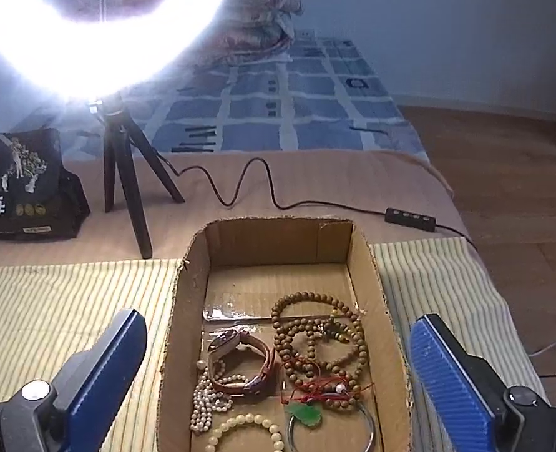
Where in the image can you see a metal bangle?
(332, 439)

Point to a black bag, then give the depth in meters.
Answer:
[22,186], 0.433 meters

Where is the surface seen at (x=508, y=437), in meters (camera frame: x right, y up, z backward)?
(0.050, -0.047, -0.064)

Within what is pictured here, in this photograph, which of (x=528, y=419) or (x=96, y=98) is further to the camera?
(x=96, y=98)

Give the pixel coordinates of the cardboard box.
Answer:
(381, 315)

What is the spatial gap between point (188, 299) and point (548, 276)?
93.7 cm

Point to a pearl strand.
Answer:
(203,399)

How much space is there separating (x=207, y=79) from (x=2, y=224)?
719 mm

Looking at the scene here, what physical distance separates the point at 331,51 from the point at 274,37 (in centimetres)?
28.9

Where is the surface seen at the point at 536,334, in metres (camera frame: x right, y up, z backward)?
(0.579, -0.252, -0.698)

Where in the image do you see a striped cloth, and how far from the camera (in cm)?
(22, 324), 35.3 cm

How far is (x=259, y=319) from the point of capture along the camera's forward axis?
366 millimetres

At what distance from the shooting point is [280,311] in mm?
370

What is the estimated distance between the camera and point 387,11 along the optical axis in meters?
1.409

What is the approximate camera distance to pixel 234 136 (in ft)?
2.366

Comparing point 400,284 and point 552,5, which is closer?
point 400,284

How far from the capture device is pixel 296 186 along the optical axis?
1.844 feet

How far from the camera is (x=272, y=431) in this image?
0.275 m

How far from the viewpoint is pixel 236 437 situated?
0.896ft

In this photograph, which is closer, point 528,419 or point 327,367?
point 528,419

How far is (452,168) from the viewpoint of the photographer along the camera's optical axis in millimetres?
1243

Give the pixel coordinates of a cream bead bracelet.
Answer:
(245, 450)

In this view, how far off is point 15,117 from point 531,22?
2.101 m
